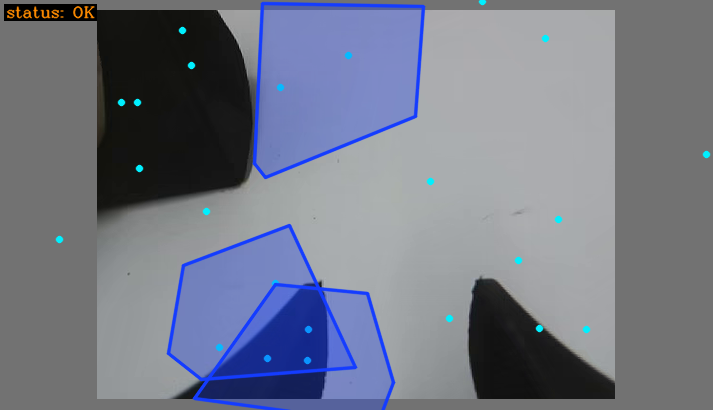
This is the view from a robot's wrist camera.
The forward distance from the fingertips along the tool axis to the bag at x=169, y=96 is 274 millimeters.
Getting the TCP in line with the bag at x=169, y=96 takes 171 millimeters left and 11 millimeters up.
